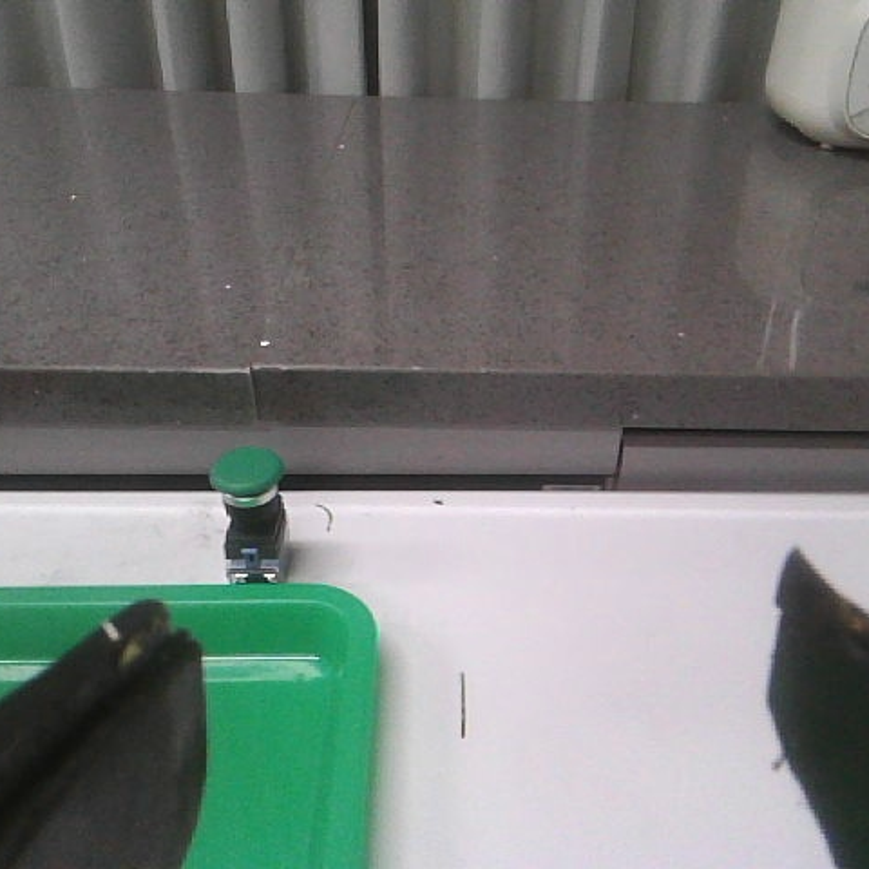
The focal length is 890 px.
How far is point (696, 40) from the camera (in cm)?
105.0
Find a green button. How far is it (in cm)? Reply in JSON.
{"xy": [247, 471], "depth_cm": 46.9}
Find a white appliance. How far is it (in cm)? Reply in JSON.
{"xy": [868, 73], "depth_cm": 82.5}
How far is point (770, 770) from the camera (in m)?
0.41
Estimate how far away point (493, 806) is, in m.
0.39
